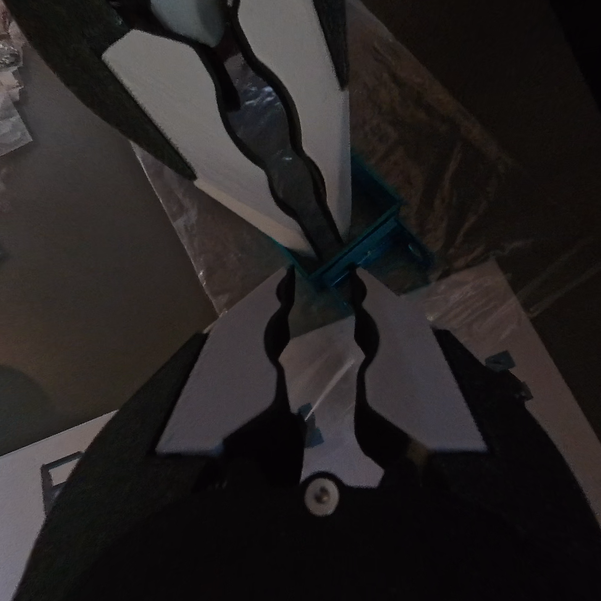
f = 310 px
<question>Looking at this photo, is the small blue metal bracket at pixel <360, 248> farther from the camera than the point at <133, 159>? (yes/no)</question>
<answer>No</answer>
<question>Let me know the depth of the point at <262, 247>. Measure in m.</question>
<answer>Roughly 0.173 meters</answer>
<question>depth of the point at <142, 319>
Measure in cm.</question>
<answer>Roughly 17.9 centimeters</answer>
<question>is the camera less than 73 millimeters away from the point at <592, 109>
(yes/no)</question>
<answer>No</answer>
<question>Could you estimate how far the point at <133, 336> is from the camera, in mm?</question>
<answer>Roughly 178 millimeters</answer>
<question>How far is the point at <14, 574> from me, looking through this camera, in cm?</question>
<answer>Roughly 16.2 centimeters</answer>
